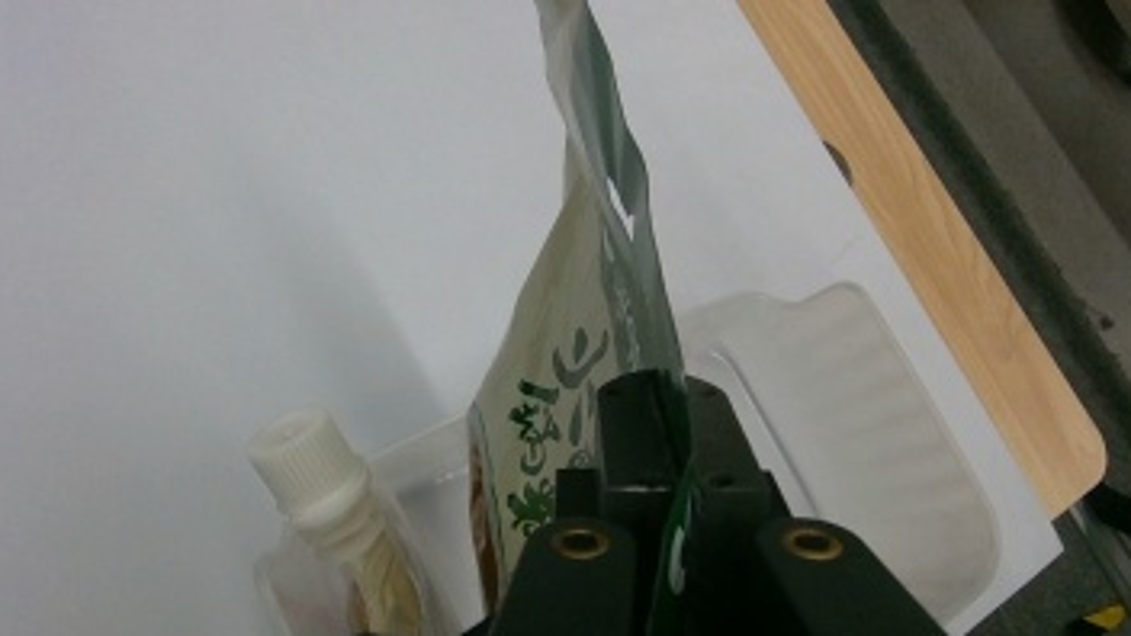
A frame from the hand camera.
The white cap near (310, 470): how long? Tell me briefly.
It comes to about 1.2 in.

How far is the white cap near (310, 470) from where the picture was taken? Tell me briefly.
The white cap near (310, 470) sits about 5.2 in away.

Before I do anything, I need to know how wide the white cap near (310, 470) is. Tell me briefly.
0.6 in or so.

